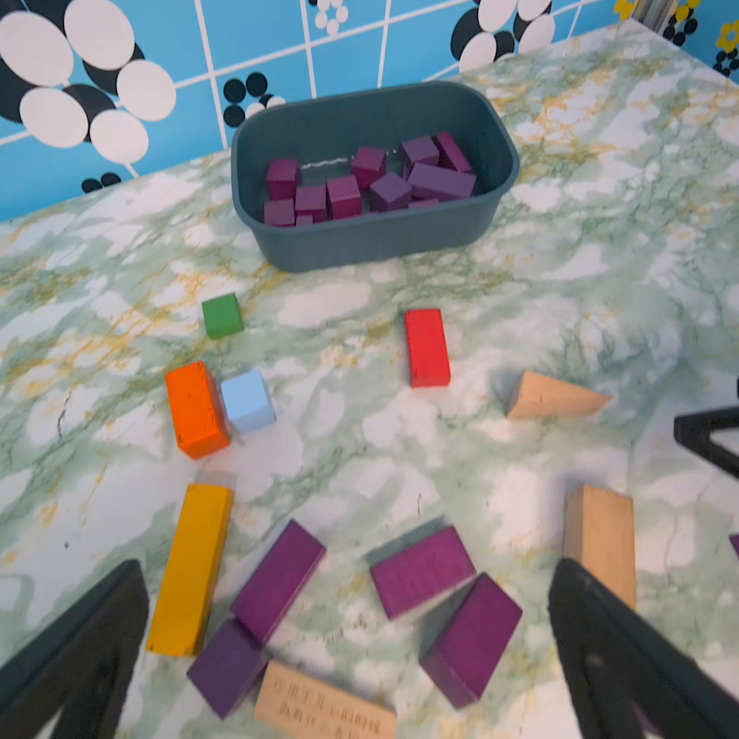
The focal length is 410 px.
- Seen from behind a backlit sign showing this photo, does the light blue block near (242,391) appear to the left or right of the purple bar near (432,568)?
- Right
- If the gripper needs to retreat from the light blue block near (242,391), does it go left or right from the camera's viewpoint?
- Right
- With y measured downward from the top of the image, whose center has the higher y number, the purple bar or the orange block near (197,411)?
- The purple bar
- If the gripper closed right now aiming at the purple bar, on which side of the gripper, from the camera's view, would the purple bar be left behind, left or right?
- Right
